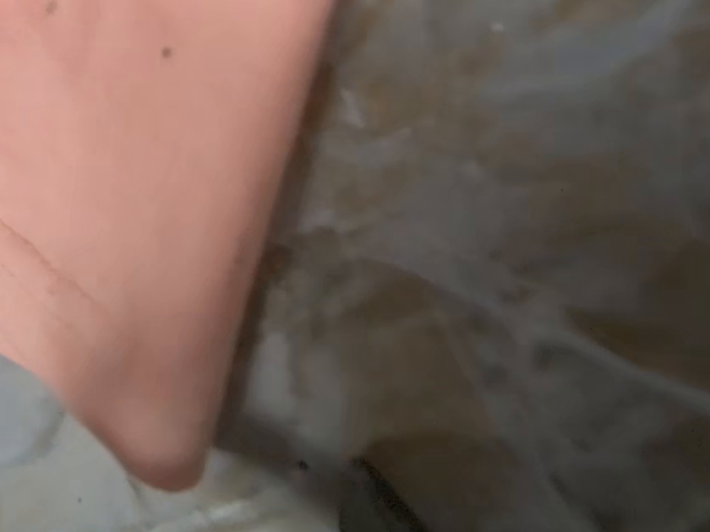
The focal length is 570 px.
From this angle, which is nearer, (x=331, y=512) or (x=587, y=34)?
(x=587, y=34)

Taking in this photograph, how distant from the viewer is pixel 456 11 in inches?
3.06

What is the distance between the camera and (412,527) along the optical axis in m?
0.090

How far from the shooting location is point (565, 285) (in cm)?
8.7

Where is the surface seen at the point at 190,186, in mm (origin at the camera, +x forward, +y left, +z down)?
(87, 25, -11)

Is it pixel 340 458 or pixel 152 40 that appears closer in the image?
pixel 152 40

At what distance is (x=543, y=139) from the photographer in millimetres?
81

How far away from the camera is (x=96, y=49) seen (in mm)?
82

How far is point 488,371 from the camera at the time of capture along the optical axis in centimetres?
9.3

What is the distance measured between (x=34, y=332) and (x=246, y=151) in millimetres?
58

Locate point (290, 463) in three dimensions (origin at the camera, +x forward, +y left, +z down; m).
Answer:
(0.107, 0.012, 0.032)

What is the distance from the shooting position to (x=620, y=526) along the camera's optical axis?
0.315 ft

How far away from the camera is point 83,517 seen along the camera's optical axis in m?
0.127

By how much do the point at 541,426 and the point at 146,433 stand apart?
0.059 m

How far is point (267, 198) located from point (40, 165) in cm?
4.4

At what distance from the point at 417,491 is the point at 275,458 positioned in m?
0.023

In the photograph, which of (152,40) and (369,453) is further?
(369,453)

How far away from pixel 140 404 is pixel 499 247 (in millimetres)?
61

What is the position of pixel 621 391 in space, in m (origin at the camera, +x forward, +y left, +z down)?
(0.090, -0.031, 0.014)

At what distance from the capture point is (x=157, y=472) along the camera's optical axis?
99mm

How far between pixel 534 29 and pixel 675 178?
0.073 ft
